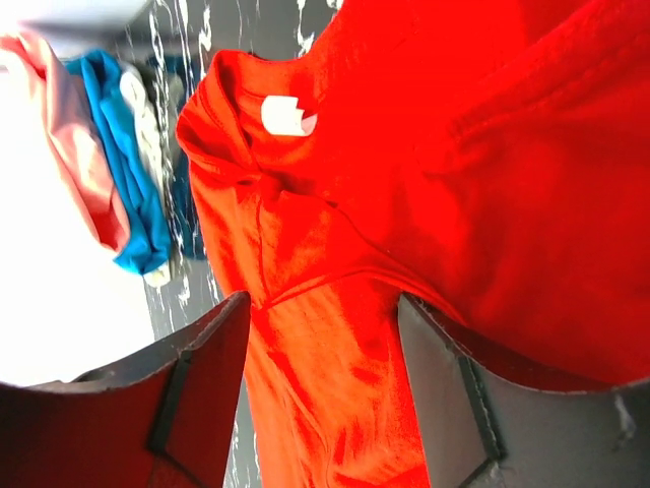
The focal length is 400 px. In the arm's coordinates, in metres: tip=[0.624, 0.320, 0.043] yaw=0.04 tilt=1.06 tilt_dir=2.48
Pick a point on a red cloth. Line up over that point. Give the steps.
Red cloth: at (470, 173)
Where the gripper would land: (330, 298)
Gap right in the picture ≈ 0.043 m
Gap up in the picture ≈ 0.048 m
Picture right, in the arm's axes = (cos(yaw), sin(yaw)) = (cos(0.04), sin(0.04)) = (0.999, 0.040)
Picture up, in the arm's axes = (-sin(yaw), cos(yaw)) = (-0.040, 0.999)
Move = gap right * picture right + gap up * picture up = 0.043 * (0.999, 0.040) + 0.048 * (-0.040, 0.999) = (0.041, 0.050) m
New position = tip + move = (0.624, 0.320) + (0.041, 0.050) = (0.665, 0.370) m
Length of the move = sqrt(0.041^2 + 0.050^2) = 0.065 m
Lined up before moving (within 0.02 m)? 0.065 >= 0.02, so no
